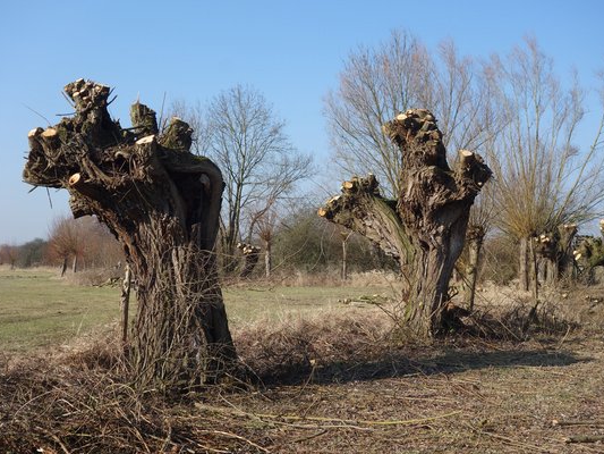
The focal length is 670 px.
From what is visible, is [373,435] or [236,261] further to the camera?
[236,261]

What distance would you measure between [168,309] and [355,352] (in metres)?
3.36

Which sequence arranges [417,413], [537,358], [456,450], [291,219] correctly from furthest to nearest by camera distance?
[291,219] > [537,358] > [417,413] > [456,450]

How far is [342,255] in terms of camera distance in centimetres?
3512

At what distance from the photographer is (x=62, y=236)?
147 feet

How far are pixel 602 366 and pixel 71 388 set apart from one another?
6.37 m

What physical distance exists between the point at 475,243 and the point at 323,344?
833 cm

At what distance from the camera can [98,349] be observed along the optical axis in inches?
289

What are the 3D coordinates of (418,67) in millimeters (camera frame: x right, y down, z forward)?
(4513, -6155, 25689)

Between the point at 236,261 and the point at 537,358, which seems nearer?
the point at 236,261

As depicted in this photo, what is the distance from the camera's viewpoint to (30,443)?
15.8 ft

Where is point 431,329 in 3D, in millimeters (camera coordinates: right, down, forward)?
(1914, 1520, 9842)

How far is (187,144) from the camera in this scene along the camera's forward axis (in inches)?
278

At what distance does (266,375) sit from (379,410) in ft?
5.38

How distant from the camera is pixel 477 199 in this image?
22.1 metres

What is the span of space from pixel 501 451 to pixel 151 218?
3.62 m

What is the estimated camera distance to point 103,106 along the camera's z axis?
633 cm

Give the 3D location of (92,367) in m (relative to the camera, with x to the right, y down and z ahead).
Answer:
(-2.18, 1.46, 6.99)

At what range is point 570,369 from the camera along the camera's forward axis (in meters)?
8.11

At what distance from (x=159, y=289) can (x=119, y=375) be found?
83 cm

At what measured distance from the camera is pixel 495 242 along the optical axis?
26.5m

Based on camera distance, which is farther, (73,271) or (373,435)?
(73,271)

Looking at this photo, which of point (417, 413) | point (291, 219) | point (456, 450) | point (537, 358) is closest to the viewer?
point (456, 450)
